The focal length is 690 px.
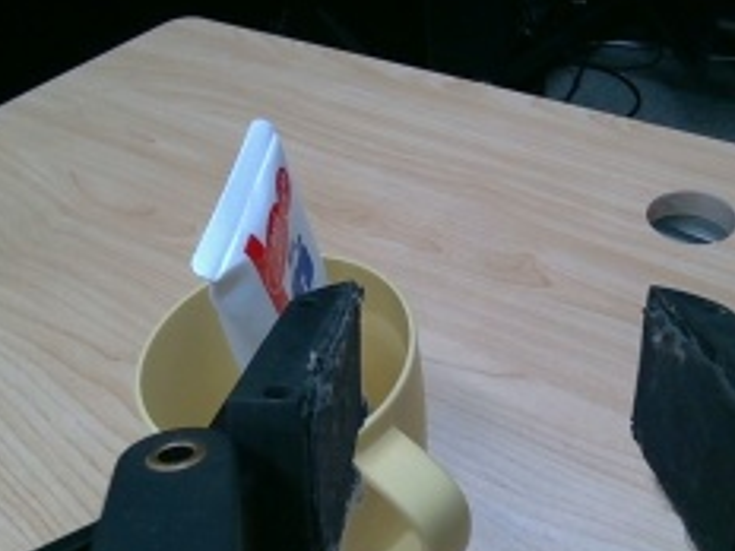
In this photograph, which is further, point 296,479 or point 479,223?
point 479,223

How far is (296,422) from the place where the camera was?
0.241ft

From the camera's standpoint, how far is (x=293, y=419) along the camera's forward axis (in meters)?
0.07

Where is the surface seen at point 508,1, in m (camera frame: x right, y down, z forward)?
(0.337, -0.644, 1.629)

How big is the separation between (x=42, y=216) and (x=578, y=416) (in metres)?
0.37

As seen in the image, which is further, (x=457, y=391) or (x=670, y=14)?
(x=670, y=14)

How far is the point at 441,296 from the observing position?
363 millimetres

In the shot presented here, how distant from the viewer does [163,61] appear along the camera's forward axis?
0.65 m

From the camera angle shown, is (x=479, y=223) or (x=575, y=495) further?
(x=479, y=223)

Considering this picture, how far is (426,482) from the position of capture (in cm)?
18.1

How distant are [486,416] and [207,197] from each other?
0.26 metres

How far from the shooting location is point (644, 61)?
6.046 ft

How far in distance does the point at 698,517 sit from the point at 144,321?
0.35 m

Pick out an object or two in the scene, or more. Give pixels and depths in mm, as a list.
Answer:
- mug [175,368]: 231 mm

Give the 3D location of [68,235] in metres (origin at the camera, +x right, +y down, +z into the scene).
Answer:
(-0.187, -0.024, 0.462)

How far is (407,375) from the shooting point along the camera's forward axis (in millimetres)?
196

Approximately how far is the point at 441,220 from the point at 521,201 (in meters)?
0.05

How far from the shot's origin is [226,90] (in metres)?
0.58
